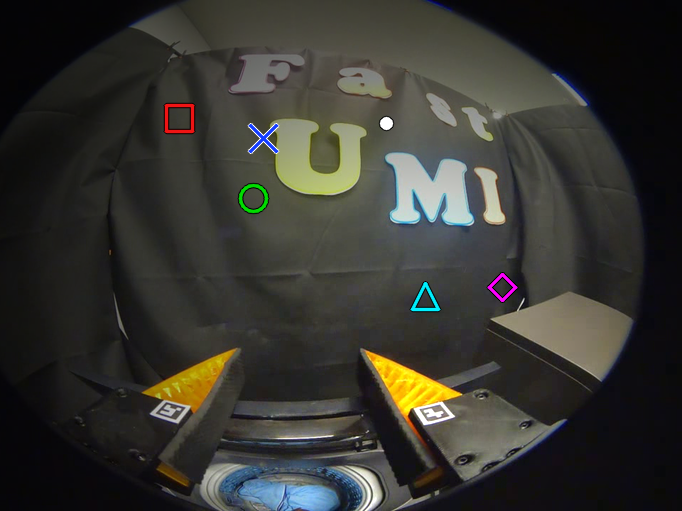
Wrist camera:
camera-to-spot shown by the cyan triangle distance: 77.8 cm.
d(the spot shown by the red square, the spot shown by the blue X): 29.3 cm.
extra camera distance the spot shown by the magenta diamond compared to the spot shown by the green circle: 32.5 cm.
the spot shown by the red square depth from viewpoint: 45.0 cm.
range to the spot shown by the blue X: 59.6 cm.
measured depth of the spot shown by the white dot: 73.2 cm.
